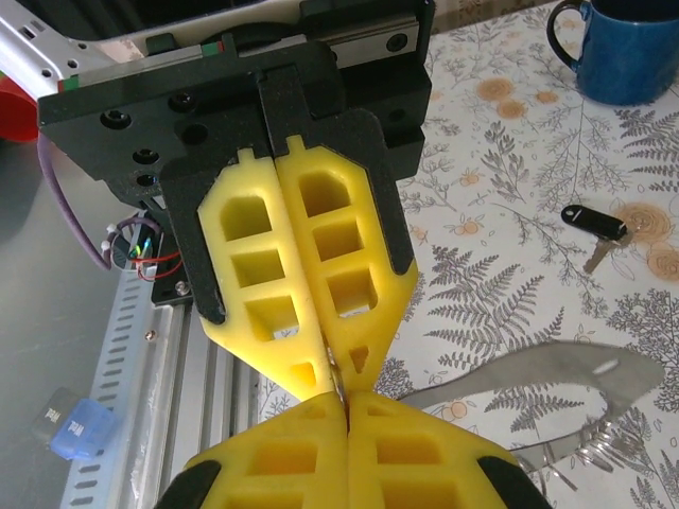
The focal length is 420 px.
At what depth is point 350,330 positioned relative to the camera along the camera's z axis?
0.309 ft

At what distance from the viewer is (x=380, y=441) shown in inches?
2.71

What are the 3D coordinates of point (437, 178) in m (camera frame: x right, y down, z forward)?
(0.092, -0.073, 0.403)

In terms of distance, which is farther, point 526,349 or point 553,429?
point 526,349

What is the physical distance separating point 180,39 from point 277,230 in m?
0.057

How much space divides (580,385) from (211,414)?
0.267m

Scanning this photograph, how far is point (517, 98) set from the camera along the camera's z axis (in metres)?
0.440

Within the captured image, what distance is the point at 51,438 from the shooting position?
1.021 ft

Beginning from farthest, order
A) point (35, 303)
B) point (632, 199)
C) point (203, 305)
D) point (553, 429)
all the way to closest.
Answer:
point (35, 303)
point (632, 199)
point (553, 429)
point (203, 305)

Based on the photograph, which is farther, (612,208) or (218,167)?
(612,208)

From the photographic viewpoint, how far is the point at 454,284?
0.333m

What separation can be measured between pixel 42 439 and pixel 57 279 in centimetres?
19.5

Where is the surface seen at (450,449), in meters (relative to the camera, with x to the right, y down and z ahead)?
(0.017, 0.031, 0.066)

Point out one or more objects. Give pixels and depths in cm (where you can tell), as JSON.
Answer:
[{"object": "keyring", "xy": [552, 378]}, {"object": "black key", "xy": [594, 223], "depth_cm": 32.9}]

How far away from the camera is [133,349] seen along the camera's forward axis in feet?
1.222

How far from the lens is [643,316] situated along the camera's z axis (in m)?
0.284

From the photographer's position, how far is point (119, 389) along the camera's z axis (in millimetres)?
352

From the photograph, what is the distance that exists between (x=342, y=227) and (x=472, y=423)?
0.229 metres
